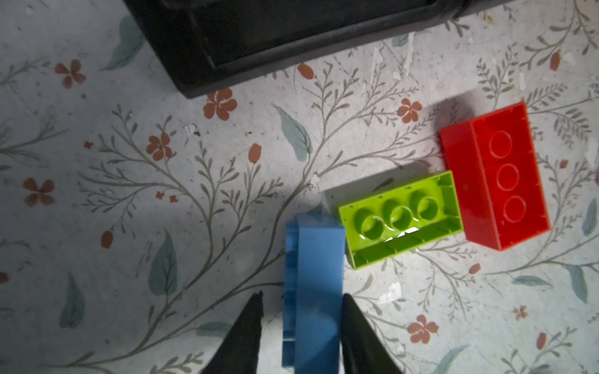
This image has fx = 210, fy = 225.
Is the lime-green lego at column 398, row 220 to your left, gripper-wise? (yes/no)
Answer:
No
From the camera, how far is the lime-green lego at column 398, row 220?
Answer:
About 4 inches
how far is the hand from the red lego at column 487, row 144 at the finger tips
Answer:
About 5 inches
